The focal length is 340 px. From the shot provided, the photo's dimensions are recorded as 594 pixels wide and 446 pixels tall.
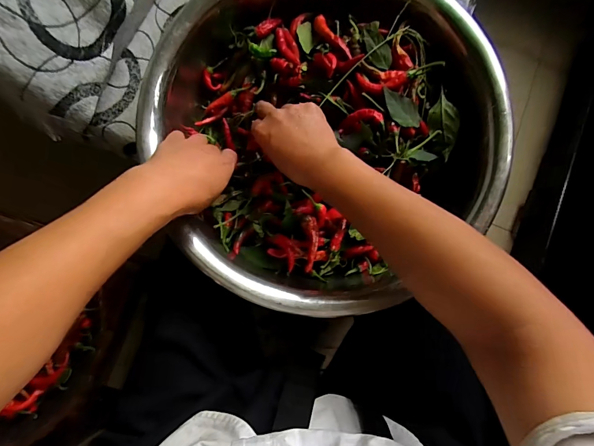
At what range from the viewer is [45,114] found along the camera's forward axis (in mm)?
460

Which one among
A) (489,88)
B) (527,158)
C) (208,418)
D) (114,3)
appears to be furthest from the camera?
(527,158)

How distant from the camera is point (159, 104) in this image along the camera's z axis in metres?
0.369

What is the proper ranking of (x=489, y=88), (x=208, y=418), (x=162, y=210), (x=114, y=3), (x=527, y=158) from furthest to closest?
(x=527, y=158), (x=114, y=3), (x=489, y=88), (x=208, y=418), (x=162, y=210)

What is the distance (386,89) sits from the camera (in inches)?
14.92

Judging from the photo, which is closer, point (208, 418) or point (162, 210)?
point (162, 210)

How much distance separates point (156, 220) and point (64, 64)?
0.310 m

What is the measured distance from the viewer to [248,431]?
31.2cm

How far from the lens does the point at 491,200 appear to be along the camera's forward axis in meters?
0.360

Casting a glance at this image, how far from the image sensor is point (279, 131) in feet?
1.125

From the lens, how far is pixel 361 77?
39.5cm

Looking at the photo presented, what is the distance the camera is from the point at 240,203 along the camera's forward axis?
0.402 metres

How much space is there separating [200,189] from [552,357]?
0.277 m

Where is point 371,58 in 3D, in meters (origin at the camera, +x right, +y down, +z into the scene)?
(0.086, -0.189, 0.388)

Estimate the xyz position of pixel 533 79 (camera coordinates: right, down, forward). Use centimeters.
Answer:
(70.4, -42.8, 100.6)

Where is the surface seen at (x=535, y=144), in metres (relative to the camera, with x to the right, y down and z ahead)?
(0.669, -0.220, 0.947)

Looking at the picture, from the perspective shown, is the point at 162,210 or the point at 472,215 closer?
the point at 162,210

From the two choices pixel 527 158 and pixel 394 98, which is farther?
pixel 527 158

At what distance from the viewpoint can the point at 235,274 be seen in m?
0.350

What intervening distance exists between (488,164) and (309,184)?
20.9 cm

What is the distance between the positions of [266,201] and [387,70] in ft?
0.688

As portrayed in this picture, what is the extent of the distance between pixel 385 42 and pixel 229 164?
23.0cm
